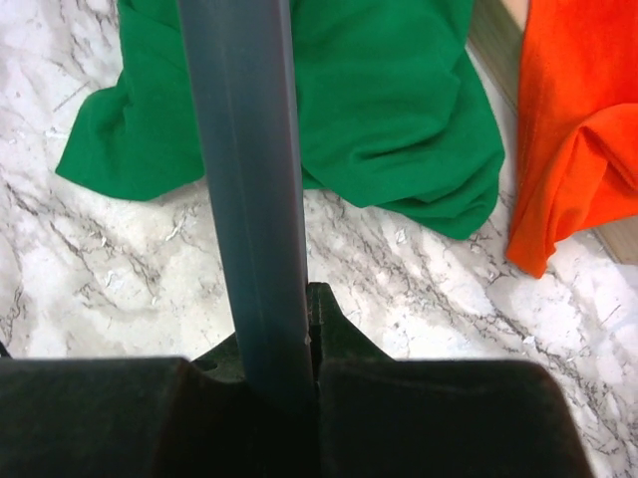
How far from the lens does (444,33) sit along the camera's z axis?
0.243 meters

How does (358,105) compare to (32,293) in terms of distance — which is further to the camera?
(32,293)

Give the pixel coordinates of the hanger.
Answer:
(244, 179)

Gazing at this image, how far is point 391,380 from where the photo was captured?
33 mm

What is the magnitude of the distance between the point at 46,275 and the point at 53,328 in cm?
3.8

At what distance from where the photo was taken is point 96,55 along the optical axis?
0.277 meters

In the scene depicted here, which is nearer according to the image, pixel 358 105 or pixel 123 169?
pixel 358 105

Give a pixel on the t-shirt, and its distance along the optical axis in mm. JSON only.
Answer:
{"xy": [389, 100], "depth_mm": 235}

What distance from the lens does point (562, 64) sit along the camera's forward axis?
23.2cm

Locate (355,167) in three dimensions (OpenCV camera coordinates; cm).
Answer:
(2.2, -4.6, 24.8)

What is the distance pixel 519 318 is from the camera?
0.287 m

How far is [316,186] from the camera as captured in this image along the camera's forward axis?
27.1 centimetres

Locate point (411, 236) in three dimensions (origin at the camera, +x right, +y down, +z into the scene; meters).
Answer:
(0.065, -0.003, 0.284)

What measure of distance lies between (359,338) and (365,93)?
181 millimetres

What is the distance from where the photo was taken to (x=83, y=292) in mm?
275

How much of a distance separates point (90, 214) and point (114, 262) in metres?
0.038

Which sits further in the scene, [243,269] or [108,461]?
[243,269]

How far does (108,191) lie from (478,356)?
0.289 metres

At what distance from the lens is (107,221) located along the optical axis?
276mm
